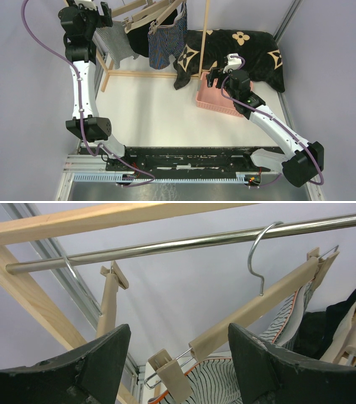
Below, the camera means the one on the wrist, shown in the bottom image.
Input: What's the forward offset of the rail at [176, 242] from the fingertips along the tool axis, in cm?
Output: 5.4 cm ahead.
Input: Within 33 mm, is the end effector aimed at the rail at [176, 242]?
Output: No
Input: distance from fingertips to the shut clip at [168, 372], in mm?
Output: 45 mm away.
